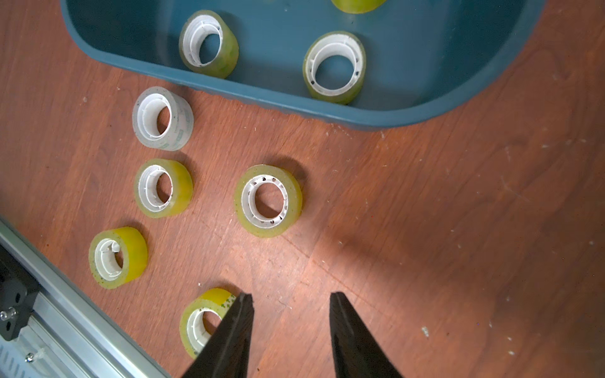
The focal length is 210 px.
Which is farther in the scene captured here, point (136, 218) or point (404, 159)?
point (136, 218)

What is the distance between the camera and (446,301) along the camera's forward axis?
0.447ft

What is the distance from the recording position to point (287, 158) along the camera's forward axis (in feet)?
0.531

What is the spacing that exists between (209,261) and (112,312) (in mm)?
125

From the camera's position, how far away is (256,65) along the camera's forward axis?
16.4 cm

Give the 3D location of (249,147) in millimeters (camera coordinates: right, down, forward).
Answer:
(-37, -29, 170)

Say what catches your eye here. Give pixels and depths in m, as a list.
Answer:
- roll (268, 200): 0.166 m

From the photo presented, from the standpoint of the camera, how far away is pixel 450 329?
0.446ft

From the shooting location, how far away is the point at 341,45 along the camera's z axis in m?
0.134

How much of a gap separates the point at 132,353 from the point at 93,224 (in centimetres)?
12.4

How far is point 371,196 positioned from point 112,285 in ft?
0.751

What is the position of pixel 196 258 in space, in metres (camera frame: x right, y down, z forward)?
(-0.086, 0.058, 0.183)

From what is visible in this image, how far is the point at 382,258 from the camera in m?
0.146

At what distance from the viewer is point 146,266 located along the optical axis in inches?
7.78

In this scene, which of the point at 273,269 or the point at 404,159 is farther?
the point at 273,269

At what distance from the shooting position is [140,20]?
6.78 inches

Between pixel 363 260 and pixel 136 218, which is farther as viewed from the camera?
pixel 136 218

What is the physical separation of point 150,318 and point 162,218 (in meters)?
0.089
